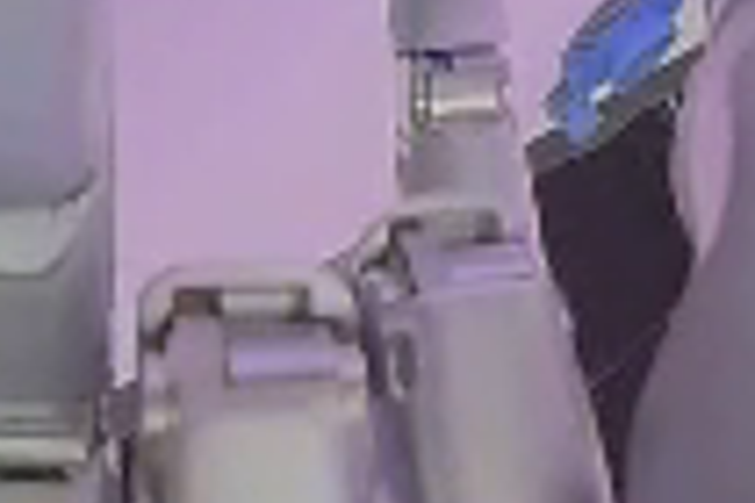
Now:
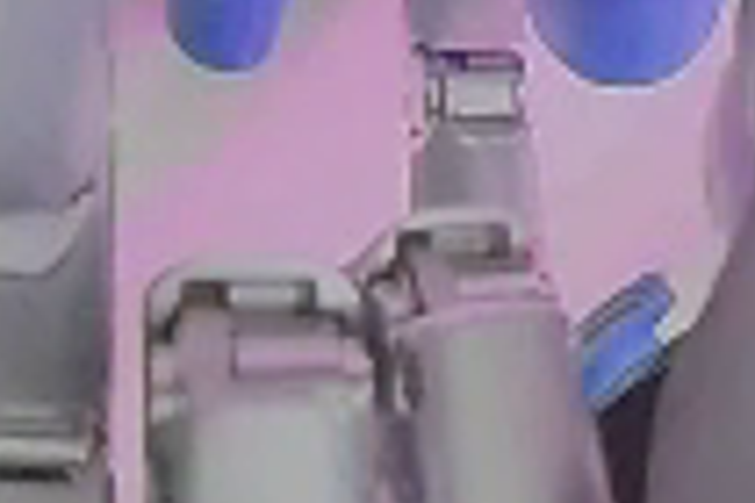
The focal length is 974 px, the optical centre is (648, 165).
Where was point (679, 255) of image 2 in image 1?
out of view
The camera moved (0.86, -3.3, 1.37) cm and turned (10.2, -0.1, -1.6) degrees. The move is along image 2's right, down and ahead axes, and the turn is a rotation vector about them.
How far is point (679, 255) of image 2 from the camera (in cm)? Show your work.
Match in image 1: out of view, so can't triangulate
Estimated depth: about 37.8 cm
